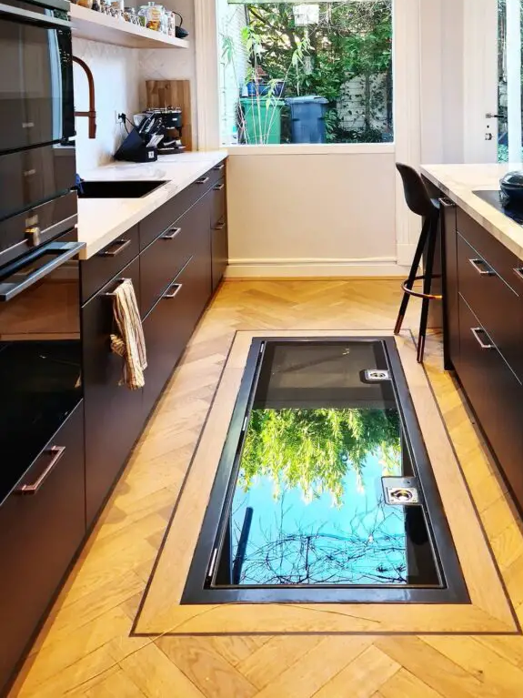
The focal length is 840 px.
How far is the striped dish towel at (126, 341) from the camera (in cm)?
251.2
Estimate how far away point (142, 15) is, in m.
4.588
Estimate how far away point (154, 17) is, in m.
4.680
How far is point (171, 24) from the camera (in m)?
4.984
